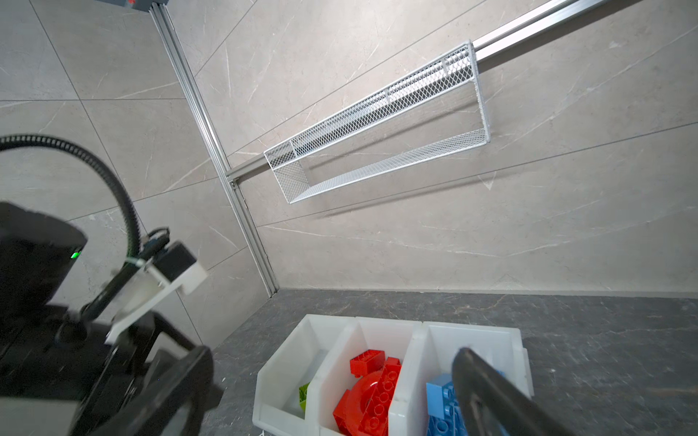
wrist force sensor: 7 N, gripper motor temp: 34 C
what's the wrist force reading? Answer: The wrist force sensor reads 7 N.
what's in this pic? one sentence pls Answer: A wrist camera view of a grey worktop with a white divided bin of coloured plastic bricks, a wire basket on the tiled wall, and part of a black robot arm on the left.
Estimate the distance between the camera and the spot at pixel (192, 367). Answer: 81 mm, roughly.
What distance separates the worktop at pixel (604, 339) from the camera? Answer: Maybe 336 mm.
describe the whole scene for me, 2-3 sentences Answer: A white bin split into compartments sits on a dark grey surface, holding green, red and blue plastic pieces. Behind it are large grey wall tiles with metal rails and an empty-looking white wire mesh basket. A blurry black robot arm with a ribbed cable is on the left, and dark gripper fingers show at the bottom.
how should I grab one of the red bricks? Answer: Grip opposite sides, clear of the dividers.
